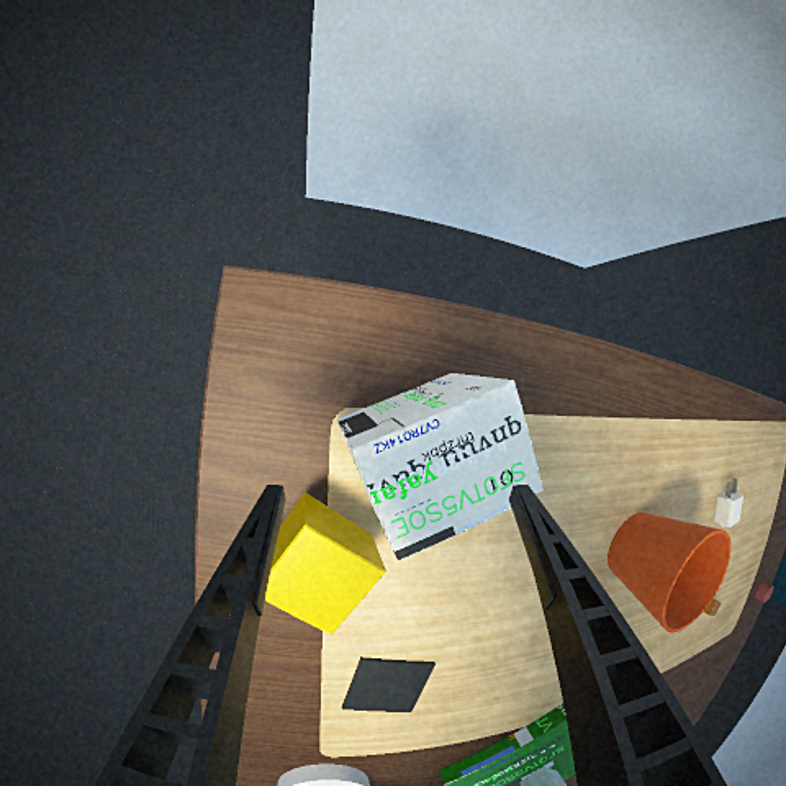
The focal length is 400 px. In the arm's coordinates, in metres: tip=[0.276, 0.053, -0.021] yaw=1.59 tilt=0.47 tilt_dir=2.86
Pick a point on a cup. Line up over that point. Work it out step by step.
Cup: pixel (662, 557)
Going straight down, the gripper lands at: (375, 459)
Error right in the picture ≈ 0.207 m
Error up in the picture ≈ -0.089 m
Picture right, in the arm's axes = (cos(yaw), sin(yaw)) = (cos(1.59), sin(1.59)) = (-0.019, 1.000)
Picture up, in the arm's axes = (-sin(yaw), cos(yaw)) = (-1.000, -0.019)
Move = error right × picture right + error up × picture up = 0.207 × (-0.019, 1.000) + (-0.089) × (-1.000, -0.019) = (0.085, 0.209) m
Goal = tip + move = (0.276, 0.053) + (0.085, 0.209) = (0.361, 0.262) m
Distance to move = √(0.085² + 0.209²) = 0.226 m
Lined up already (within 0.02 m)? 0.226 ≥ 0.02, so no
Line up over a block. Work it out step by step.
Block: pixel (321, 565)
Going straight down, the gripper lands at: (375, 459)
Error right in the picture ≈ -0.021 m
Error up in the picture ≈ -0.062 m
Picture right, in the arm's axes = (cos(yaw), sin(yaw)) = (cos(1.59), sin(1.59)) = (-0.019, 1.000)
Picture up, in the arm's axes = (-sin(yaw), cos(yaw)) = (-1.000, -0.019)
Move = error right × picture right + error up × picture up = -0.021 × (-0.019, 1.000) + (-0.062) × (-1.000, -0.019) = (0.062, -0.020) m
Goal = tip + move = (0.276, 0.053) + (0.062, -0.020) = (0.338, 0.033) m
Distance to move = √(0.062² + (-0.020)²) = 0.065 m
Lined up already (within 0.02 m)? 0.065 ≥ 0.02, so no
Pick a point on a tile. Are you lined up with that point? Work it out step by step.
Tile: pixel (387, 685)
Going straight down, the gripper lands at: (375, 459)
Error right in the picture ≈ 0.027 m
Error up in the picture ≈ -0.202 m
Picture right, in the arm's axes = (cos(yaw), sin(yaw)) = (cos(1.59), sin(1.59)) = (-0.019, 1.000)
Picture up, in the arm's axes = (-sin(yaw), cos(yaw)) = (-1.000, -0.019)
Move = error right × picture right + error up × picture up = 0.027 × (-0.019, 1.000) + (-0.202) × (-1.000, -0.019) = (0.201, 0.031) m
Goal = tip + move = (0.276, 0.053) + (0.201, 0.031) = (0.477, 0.084) m
Distance to move = √(0.201² + 0.031²) = 0.203 m
Lined up (within 0.02 m)? 0.203 ≥ 0.02, so no
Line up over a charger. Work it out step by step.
Charger: pixel (729, 505)
Going straight down, the gripper lands at: (375, 459)
Error right in the picture ≈ 0.371 m
Error up in the picture ≈ -0.090 m
Picture right, in the arm's axes = (cos(yaw), sin(yaw)) = (cos(1.59), sin(1.59)) = (-0.019, 1.000)
Picture up, in the arm's axes = (-sin(yaw), cos(yaw)) = (-1.000, -0.019)
Move = error right × picture right + error up × picture up = 0.371 × (-0.019, 1.000) + (-0.090) × (-1.000, -0.019) = (0.083, 0.373) m
Goal = tip + move = (0.276, 0.053) + (0.083, 0.373) = (0.359, 0.426) m
Distance to move = √(0.083² + 0.373²) = 0.382 m
Lined up already (within 0.02 m)? 0.382 ≥ 0.02, so no
